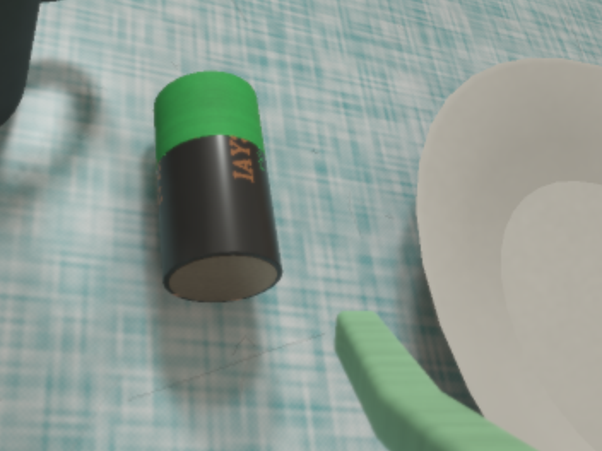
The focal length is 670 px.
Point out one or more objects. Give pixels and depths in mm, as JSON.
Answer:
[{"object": "plate", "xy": [599, 303], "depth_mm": 268}, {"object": "battery", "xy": [214, 190], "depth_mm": 177}]

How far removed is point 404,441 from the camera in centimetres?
9.7

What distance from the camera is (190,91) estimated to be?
19.3cm

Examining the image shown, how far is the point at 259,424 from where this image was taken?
7.27 inches

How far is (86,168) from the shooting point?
0.652ft

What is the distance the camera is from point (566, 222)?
11.14 inches

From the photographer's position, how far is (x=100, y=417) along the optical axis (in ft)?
0.539

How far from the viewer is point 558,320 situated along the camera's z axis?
0.831 ft

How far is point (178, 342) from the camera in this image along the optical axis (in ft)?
0.607
